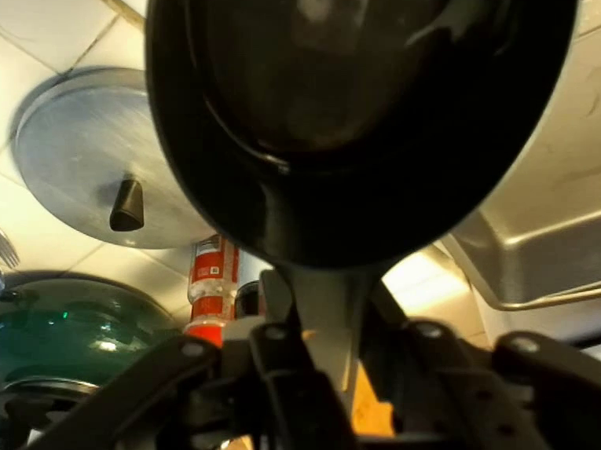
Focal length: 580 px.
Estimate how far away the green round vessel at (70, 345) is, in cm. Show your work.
Real span ≈ 10.0 cm
Opposite edges: (66, 278), (74, 389)
Apparent span = √((74 - 66)² + (389 - 278)²) = 111 px
Distance from the camera = focal length × real span / apparent span = 580 × 10.0 / 111 = 52.3 cm
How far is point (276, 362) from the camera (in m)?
0.115
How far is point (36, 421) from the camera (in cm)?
56.5
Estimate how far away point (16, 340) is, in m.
0.512
